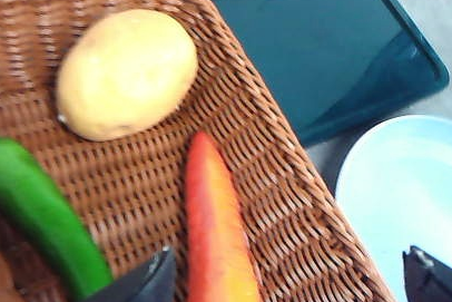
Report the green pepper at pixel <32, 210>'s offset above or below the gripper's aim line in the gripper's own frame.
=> down 3.8 cm
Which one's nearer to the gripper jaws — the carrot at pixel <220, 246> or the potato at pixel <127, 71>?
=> carrot
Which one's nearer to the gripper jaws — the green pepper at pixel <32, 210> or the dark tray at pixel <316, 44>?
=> green pepper
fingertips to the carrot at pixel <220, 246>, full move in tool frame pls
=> left 3.9 cm, down 7.0 cm, forward 13.0 cm
